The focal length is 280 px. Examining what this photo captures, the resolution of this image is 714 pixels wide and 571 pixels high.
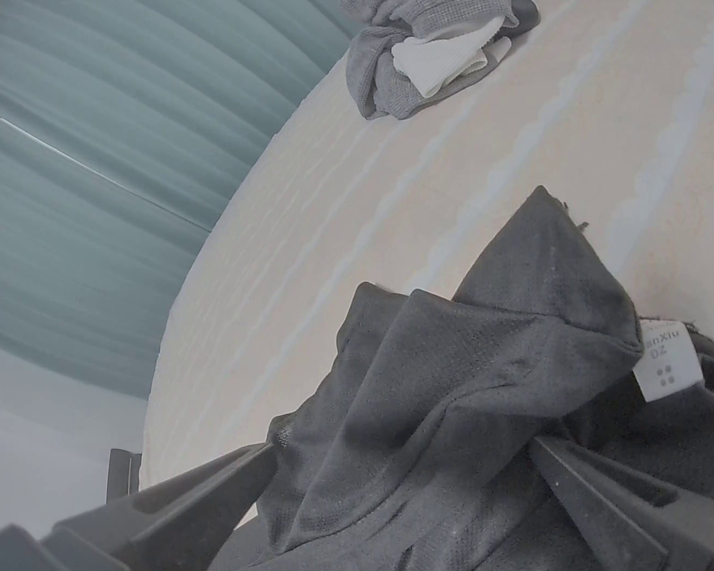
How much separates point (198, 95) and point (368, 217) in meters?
1.39

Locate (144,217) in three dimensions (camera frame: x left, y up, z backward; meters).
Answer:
(1.117, 0.363, -1.290)

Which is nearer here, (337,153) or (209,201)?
(337,153)

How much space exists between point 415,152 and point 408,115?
72mm

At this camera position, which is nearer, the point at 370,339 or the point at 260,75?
the point at 370,339

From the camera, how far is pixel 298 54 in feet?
3.64

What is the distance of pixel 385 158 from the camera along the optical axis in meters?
0.25

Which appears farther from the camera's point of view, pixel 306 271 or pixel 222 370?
pixel 222 370

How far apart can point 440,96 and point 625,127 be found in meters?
0.17

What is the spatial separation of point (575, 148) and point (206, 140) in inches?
59.43

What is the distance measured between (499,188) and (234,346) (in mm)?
353

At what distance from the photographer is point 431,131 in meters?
0.22

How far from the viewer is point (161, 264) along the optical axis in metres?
1.46

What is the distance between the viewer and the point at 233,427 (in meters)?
0.28

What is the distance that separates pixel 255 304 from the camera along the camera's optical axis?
1.164ft

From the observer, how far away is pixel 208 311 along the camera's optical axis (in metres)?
0.57

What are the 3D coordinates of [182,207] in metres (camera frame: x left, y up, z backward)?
(0.908, 0.407, -1.341)

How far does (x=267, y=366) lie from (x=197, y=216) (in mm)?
1436

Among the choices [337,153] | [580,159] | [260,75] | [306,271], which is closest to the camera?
[580,159]

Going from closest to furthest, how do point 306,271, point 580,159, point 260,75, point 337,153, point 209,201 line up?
point 580,159
point 306,271
point 337,153
point 260,75
point 209,201

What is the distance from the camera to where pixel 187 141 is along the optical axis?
117.8 centimetres

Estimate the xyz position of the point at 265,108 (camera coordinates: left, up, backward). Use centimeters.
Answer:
(45.0, 83.6, -121.2)

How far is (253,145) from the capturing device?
1293 millimetres
